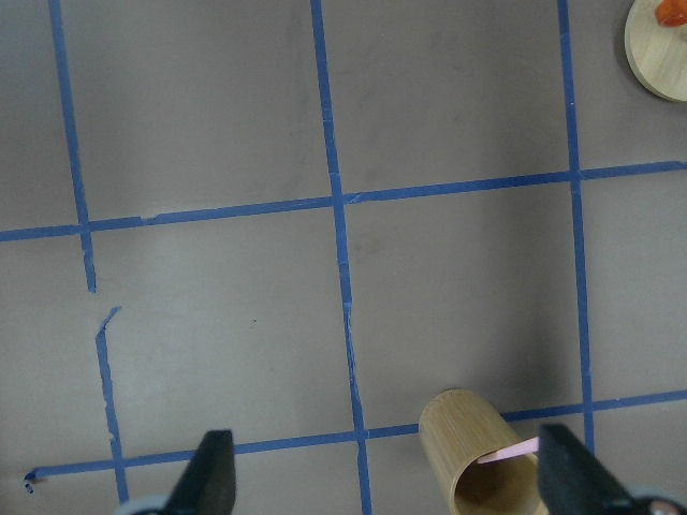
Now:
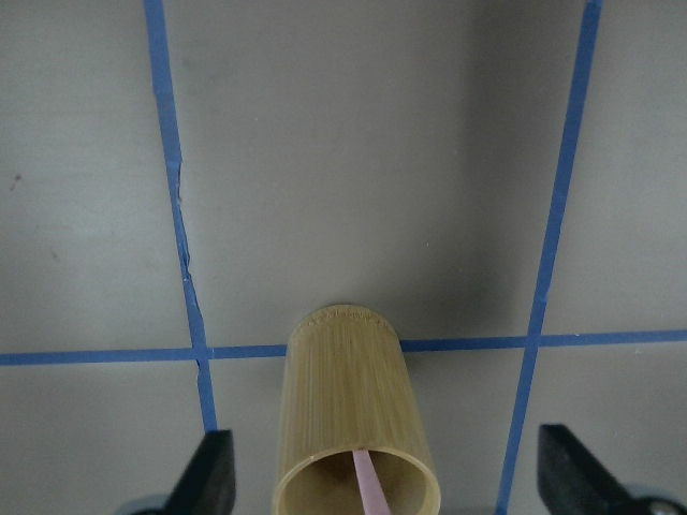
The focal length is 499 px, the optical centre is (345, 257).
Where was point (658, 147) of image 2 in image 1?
[635, 267]
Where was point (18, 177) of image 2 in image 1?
[255, 320]
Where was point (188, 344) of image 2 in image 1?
[351, 428]
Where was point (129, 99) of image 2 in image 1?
[323, 269]
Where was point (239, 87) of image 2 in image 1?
[385, 257]
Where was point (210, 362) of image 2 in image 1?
[366, 441]
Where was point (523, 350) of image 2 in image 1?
[582, 414]
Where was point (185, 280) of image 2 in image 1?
[351, 380]
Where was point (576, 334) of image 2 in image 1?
[617, 398]
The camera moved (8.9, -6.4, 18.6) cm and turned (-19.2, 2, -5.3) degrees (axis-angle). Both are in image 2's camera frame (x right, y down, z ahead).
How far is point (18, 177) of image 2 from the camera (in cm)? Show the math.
Same point in image 1: (255, 320)
Lens distortion: small
Without the rotation = (255, 320) rotated by (19.2, -2, 5.3) degrees = (237, 141)
Parallax in x = 237 − 18 = 219 px
Pixels from centre = 237 − 345 = -108 px
Depth = (focal length × move right − pixels from centre × move ahead) / parallax = (499 × 8.9 − (-108) × 18.6) / 219 = (4441.1 − (-2008.8)) / 219 = 6449.9 / 219 = 29.5 cm
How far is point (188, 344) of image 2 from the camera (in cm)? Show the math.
Same point in image 1: (351, 428)
Lens distortion: small
Without the rotation = (351, 428) rotated by (19.2, -2, 5.3) degrees = (326, 254)
Parallax in x = 326 − 188 = 138 px
Pixels from centre = 326 − 345 = -19 px
Depth = (focal length × move right − pixels from centre × move ahead) / parallax = (499 × 8.9 − (-19) × 18.6) / 138 = (4441.1 − (-353.4)) / 138 = 4794.5 / 138 = 34.7 cm
